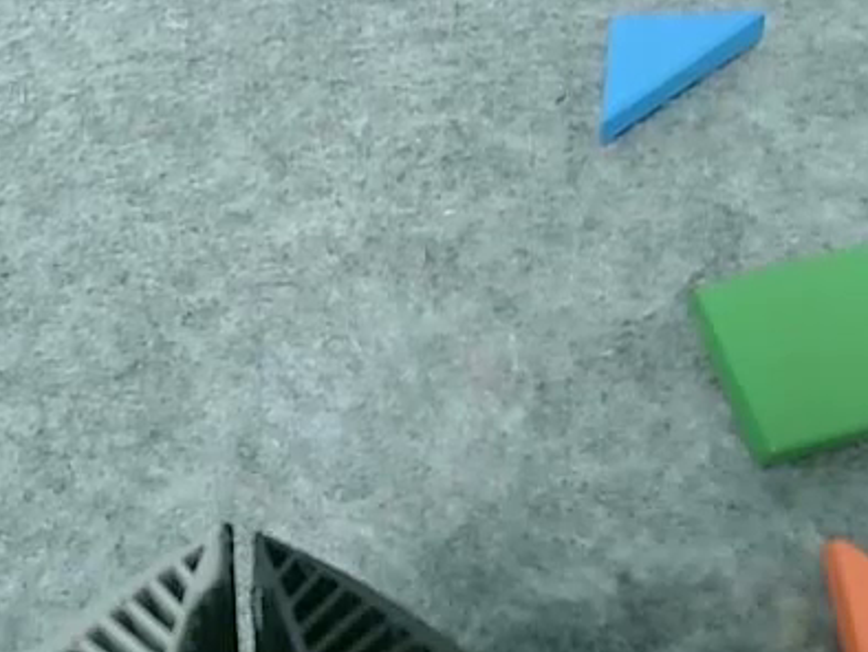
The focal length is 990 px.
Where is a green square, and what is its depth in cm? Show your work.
Position in the image: (827, 349)
Edges: (798, 258), (853, 439)
Size in the image = √((853 − 798)² + (439 − 258)²) = 189 px
Actual size ≈ 3.7 cm
Distance from the camera = focal length × actual size / size in the image = 990 × 3.7 / 189 = 19.4 cm
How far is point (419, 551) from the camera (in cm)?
18.8
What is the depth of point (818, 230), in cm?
20.9
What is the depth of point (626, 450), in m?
0.191
